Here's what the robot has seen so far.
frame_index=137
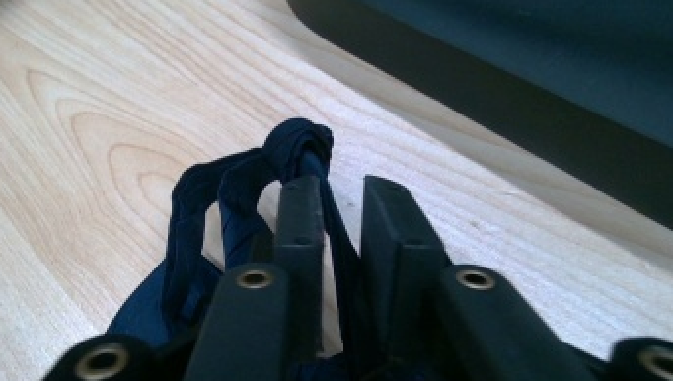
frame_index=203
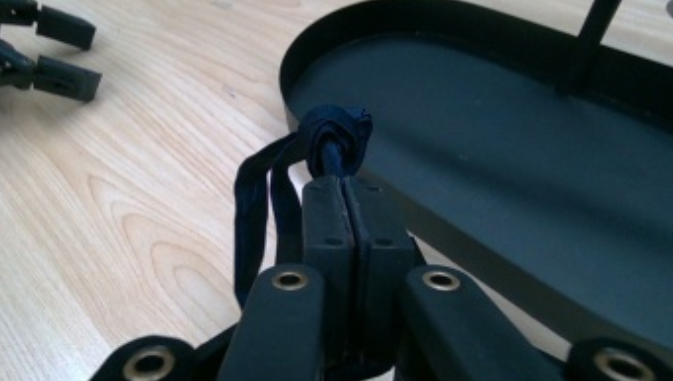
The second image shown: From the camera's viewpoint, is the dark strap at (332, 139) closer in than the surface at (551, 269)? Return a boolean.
true
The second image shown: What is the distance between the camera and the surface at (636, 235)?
roughly 21.2 centimetres
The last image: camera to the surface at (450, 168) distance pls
roughly 24.3 centimetres
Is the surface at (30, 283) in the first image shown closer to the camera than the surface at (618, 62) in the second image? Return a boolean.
true
